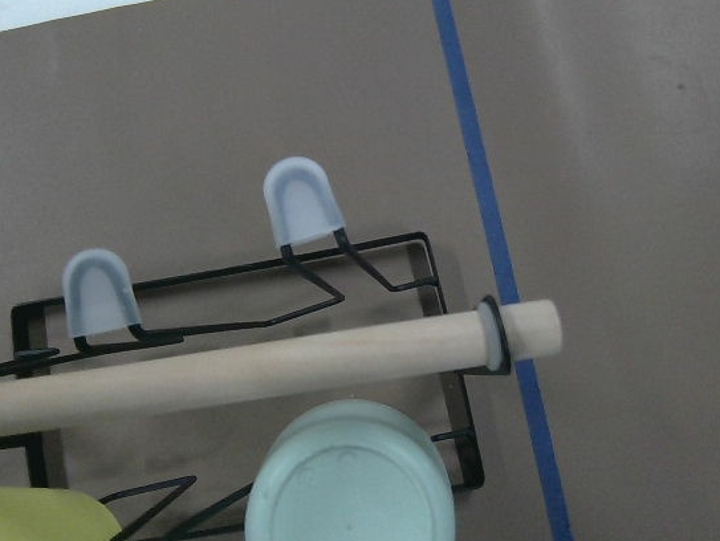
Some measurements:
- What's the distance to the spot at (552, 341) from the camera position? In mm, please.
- Around 148 millimetres
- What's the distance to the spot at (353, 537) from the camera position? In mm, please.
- Around 163 millimetres
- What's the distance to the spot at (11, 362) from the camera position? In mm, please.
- Around 334 millimetres
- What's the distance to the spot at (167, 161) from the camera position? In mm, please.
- Around 356 millimetres
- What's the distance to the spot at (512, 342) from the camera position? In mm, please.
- Around 148 millimetres
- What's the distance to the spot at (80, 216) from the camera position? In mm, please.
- Around 353 millimetres
